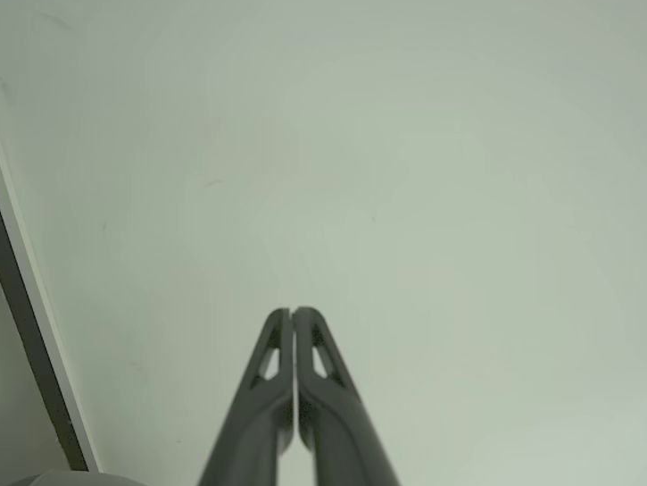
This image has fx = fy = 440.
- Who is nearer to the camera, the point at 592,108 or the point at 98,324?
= point at 592,108
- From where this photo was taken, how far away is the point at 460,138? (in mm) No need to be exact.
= 621
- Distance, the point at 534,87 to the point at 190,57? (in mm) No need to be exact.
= 442
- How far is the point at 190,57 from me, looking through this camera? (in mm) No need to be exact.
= 561
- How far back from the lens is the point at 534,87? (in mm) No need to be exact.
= 599
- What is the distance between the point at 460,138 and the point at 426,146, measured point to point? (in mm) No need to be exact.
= 47
